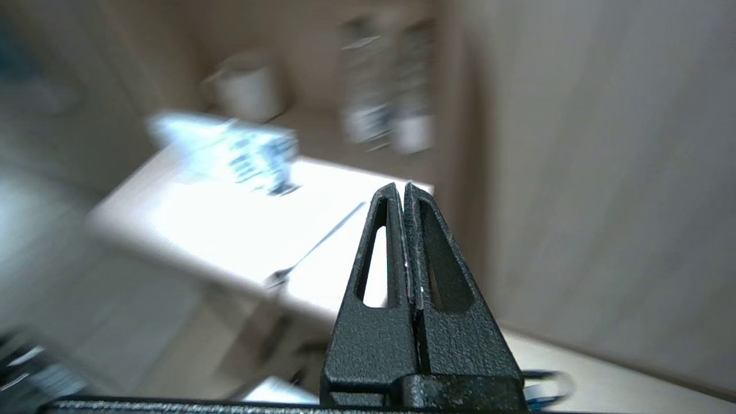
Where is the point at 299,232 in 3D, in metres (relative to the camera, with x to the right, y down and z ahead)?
(-0.095, 0.034, 0.500)

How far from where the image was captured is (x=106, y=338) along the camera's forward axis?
123.2 cm

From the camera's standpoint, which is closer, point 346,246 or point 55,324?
point 346,246

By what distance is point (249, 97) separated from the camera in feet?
2.068

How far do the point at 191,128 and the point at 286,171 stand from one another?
0.152 m

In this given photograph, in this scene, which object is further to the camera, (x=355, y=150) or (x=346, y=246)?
(x=355, y=150)

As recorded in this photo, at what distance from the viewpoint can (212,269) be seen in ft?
1.590

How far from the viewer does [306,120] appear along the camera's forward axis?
0.666 metres

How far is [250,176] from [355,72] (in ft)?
0.736

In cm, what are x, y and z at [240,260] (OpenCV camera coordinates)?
(-17.0, 6.9, 48.4)

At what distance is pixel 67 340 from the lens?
1244 millimetres

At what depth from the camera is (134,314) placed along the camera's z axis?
1.285 m

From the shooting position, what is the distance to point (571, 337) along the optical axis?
870mm

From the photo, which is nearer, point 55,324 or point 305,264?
point 305,264

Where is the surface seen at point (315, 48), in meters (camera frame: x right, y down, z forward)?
(-0.088, -0.255, 0.596)

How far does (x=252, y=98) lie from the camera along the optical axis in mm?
634

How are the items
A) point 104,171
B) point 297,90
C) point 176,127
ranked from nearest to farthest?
point 176,127 → point 297,90 → point 104,171

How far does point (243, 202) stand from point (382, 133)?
23.1 cm

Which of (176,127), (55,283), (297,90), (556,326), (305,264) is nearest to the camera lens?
(305,264)

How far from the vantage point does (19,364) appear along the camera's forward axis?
1.803ft

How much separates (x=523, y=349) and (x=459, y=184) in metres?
0.713

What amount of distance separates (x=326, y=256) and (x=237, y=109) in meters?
0.344

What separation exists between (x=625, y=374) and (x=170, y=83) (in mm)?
1235
